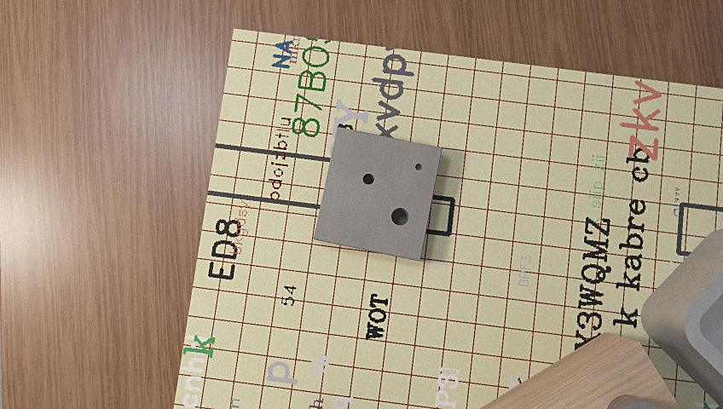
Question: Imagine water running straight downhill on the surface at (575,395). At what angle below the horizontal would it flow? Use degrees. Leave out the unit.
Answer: 0

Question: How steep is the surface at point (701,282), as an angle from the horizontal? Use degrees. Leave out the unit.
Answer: 90

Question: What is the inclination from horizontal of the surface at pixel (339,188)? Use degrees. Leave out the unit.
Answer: 0

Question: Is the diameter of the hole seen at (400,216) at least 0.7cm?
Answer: Yes

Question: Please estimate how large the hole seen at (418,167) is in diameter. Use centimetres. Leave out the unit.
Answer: 0.4

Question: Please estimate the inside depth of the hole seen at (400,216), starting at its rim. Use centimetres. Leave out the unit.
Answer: 1.3

